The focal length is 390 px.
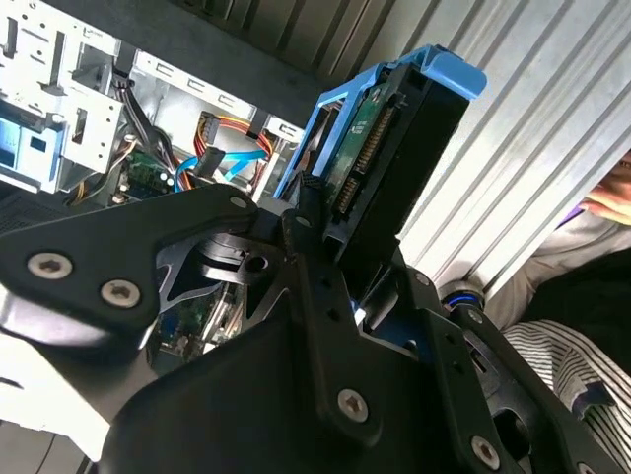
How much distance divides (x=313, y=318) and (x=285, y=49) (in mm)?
391

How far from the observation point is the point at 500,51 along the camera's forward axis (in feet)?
1.337

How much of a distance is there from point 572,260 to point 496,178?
0.440 metres

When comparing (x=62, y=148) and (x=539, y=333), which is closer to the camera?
(x=62, y=148)

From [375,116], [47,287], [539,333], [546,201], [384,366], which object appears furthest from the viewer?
[539,333]

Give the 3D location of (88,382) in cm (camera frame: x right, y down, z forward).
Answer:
(-3.6, 2.4, 6.2)

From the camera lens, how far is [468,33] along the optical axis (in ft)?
1.307

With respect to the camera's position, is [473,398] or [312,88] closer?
[473,398]

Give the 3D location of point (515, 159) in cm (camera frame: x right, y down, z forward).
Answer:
(24.2, -9.1, 46.8)

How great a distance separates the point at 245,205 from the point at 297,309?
0.038 metres

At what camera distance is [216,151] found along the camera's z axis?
27.8cm

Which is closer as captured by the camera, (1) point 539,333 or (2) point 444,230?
(2) point 444,230

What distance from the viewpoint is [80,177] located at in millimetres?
340

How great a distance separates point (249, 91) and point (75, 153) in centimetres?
14.7

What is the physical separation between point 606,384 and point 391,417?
849mm

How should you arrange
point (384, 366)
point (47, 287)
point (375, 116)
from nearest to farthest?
1. point (47, 287)
2. point (384, 366)
3. point (375, 116)

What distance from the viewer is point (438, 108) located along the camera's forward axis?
10.7 centimetres

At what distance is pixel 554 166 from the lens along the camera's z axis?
472 mm

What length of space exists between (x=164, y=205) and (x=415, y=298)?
71 millimetres

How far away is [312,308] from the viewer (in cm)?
8.1

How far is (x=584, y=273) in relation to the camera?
78.2 cm

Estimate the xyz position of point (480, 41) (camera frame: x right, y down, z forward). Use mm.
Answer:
(174, -201, 403)

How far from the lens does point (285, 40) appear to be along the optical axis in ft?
1.320
